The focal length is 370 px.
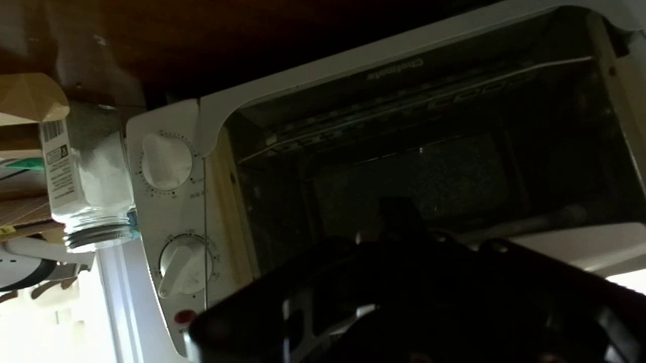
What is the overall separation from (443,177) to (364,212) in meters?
0.11

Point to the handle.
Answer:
(585, 247)

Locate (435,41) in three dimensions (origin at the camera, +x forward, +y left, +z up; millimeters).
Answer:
(246, -73, 94)

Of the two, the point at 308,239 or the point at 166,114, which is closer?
the point at 166,114

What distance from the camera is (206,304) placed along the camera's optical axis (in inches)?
10.13

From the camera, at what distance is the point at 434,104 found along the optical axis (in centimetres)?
33.9

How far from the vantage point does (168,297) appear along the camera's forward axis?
25.9cm

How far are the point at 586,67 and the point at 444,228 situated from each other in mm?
248

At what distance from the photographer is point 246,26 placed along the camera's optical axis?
243 mm

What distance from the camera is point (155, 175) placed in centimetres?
25.6

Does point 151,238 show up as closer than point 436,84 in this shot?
Yes

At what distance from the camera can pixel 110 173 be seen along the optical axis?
0.925 feet

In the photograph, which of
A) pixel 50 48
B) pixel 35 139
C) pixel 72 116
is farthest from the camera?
pixel 35 139

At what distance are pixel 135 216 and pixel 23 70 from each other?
119 mm

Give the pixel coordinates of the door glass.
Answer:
(353,187)

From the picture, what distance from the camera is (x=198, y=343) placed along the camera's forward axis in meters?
0.08

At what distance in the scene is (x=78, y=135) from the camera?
270mm

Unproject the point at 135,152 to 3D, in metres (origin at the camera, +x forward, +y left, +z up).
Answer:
(0.276, 0.142, 0.023)

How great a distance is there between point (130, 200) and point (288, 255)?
143 millimetres
